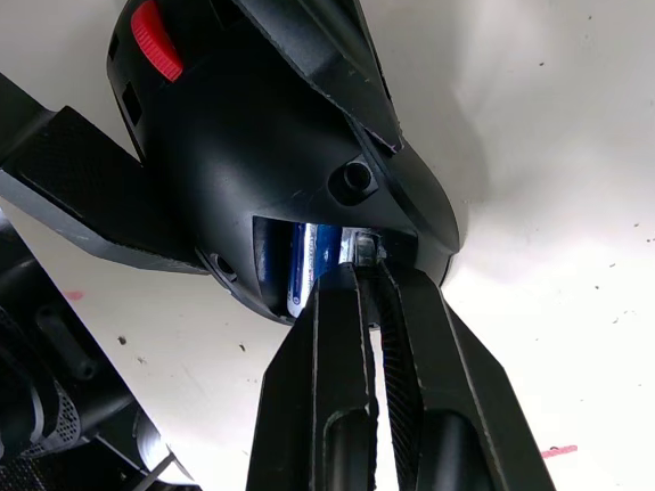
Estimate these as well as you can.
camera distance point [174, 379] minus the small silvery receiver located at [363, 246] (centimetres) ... 6.0
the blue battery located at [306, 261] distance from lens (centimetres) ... 10.3
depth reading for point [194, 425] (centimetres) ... 16.6
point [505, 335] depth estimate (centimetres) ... 11.6
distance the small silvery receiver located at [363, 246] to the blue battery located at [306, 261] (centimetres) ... 1.4
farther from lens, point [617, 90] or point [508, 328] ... point [508, 328]
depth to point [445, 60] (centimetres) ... 10.0
